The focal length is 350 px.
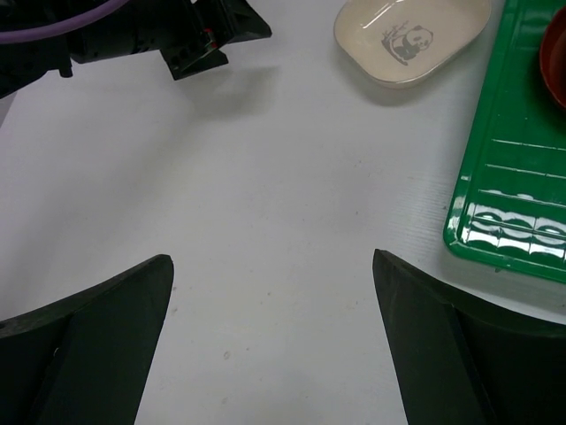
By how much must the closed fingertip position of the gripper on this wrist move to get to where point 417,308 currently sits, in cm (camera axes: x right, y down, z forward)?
(4.3, 0.8, -4.9)

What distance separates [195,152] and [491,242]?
1.198 feet

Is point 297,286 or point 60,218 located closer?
point 297,286

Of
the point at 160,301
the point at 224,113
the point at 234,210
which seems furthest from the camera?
the point at 224,113

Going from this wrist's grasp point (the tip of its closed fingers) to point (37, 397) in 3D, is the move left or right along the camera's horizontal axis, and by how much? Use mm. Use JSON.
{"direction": "left", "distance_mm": 44}

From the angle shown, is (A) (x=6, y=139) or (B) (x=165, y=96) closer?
(B) (x=165, y=96)

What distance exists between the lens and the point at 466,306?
0.085m

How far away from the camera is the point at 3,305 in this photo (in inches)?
21.21

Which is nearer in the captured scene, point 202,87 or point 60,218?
point 202,87

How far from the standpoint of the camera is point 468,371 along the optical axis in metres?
0.073

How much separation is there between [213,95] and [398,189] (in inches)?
11.45

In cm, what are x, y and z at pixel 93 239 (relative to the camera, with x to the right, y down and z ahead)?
(-27.8, 3.5, 50.4)

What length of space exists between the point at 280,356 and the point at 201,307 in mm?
113

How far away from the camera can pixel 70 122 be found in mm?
599

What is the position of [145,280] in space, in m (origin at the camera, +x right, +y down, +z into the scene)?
(-0.048, 0.022, 0.120)

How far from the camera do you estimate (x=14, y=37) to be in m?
0.244

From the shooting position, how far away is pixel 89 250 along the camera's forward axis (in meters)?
0.501

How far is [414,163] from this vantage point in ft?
1.203

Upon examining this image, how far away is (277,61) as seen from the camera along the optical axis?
0.467 m

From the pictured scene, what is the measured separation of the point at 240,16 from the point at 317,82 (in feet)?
0.397

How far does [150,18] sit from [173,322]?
1.074 ft

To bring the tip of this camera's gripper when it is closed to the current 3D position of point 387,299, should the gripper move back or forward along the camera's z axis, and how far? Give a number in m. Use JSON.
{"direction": "back", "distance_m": 0.019}

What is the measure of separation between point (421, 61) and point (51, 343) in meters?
0.430

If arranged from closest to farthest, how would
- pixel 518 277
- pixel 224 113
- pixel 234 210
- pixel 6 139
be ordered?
1. pixel 518 277
2. pixel 234 210
3. pixel 224 113
4. pixel 6 139

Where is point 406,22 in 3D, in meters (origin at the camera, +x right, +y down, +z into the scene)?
(0.145, -0.229, 0.413)

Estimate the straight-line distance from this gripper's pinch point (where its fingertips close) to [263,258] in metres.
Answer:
0.253

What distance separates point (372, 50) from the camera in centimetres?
41.9
